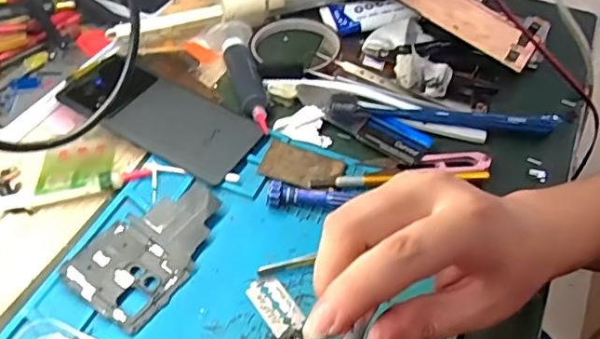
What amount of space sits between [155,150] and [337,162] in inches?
5.44

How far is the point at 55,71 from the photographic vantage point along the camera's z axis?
0.49 meters

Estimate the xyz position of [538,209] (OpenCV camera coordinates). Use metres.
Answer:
(0.126, 0.021, 0.287)

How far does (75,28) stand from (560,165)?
1.456 feet

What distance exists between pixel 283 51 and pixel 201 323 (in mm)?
291

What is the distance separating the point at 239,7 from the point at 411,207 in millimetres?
328

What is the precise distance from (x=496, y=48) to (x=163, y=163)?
0.32 metres

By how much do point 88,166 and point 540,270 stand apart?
1.006ft

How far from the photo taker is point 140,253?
35.5 centimetres

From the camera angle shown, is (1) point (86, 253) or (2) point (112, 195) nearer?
(1) point (86, 253)

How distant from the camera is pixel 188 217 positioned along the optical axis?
14.62 inches

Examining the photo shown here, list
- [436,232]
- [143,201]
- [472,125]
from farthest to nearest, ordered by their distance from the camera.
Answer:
1. [472,125]
2. [143,201]
3. [436,232]

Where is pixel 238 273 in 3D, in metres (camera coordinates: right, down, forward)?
(-0.040, 0.068, 0.355)

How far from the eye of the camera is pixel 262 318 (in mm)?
336

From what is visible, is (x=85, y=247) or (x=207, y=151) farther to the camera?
(x=207, y=151)

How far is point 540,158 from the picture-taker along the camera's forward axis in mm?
431

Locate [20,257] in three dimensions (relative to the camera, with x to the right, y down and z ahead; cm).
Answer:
(-18.6, 5.9, 36.4)

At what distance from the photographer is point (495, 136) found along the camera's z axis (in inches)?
17.39

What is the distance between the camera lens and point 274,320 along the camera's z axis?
334mm

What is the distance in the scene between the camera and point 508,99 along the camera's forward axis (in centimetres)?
47.5

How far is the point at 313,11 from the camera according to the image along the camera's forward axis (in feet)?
1.78

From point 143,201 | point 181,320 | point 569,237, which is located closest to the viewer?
point 569,237

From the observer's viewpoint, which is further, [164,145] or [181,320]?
[164,145]
